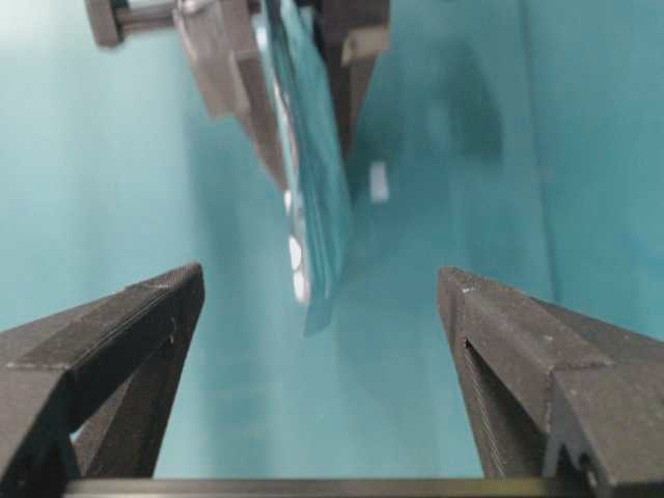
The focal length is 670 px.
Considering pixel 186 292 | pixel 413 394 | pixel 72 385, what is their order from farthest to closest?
pixel 413 394, pixel 186 292, pixel 72 385

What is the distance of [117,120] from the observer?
0.352 meters

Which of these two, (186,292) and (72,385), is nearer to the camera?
(72,385)

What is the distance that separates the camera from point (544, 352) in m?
0.097

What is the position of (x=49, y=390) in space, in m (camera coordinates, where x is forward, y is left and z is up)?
(0.085, 0.035, -0.017)

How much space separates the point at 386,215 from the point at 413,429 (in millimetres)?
111

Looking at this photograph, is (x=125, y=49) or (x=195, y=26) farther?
(x=125, y=49)

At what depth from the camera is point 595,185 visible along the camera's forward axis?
360mm

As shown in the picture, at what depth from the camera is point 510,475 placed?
11.4 cm

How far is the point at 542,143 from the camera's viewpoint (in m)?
0.361

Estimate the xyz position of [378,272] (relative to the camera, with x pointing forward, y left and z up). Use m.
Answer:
(0.352, -0.026, -0.007)

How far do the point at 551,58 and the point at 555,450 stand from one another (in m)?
0.314

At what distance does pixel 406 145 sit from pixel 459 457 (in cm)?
16.4

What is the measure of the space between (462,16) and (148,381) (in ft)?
0.984

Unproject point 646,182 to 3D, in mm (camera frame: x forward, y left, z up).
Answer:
(362, -171, 41)

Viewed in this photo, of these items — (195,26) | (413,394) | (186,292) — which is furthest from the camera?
(413,394)

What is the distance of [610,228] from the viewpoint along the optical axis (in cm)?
35.9

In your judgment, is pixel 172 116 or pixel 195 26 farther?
pixel 172 116

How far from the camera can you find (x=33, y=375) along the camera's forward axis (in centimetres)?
8.9

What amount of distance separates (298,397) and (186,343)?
210 millimetres

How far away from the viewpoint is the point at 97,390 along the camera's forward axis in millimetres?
99

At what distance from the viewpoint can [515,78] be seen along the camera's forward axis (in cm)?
36.2

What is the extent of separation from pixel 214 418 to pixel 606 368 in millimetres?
279
